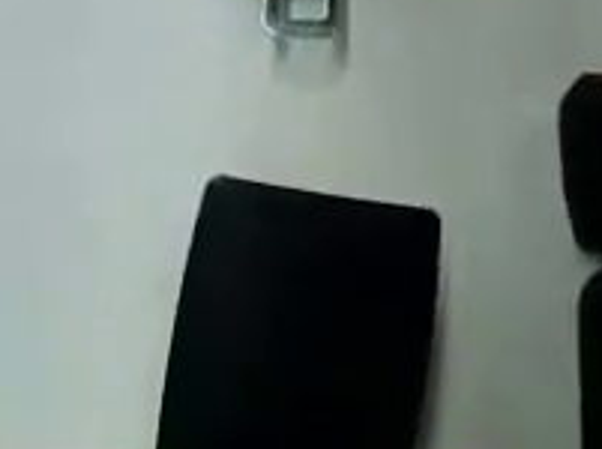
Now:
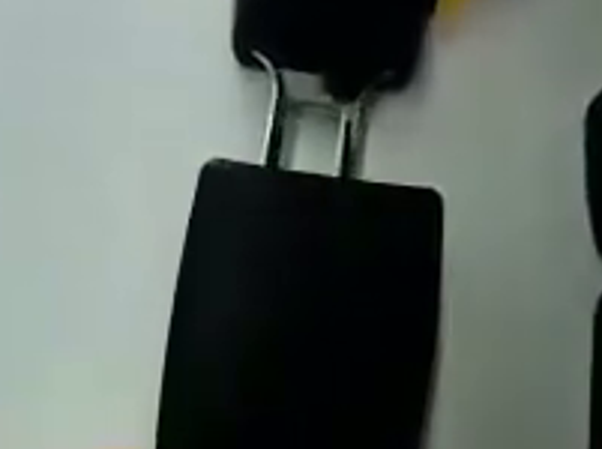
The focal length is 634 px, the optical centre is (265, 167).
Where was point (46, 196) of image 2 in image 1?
[39, 224]
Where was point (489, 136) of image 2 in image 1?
[467, 139]
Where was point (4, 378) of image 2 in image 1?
[9, 402]
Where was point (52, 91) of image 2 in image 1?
[39, 121]
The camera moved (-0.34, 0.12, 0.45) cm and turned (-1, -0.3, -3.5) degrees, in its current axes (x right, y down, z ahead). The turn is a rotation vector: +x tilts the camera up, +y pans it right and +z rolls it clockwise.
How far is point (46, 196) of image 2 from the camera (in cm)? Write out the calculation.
In image 1: (39, 224)
Lens distortion: too large to triangulate
Depth ≈ 15.3 cm
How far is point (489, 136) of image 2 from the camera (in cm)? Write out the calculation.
In image 1: (467, 139)
Lens distortion: too large to triangulate
Depth ≈ 16.4 cm
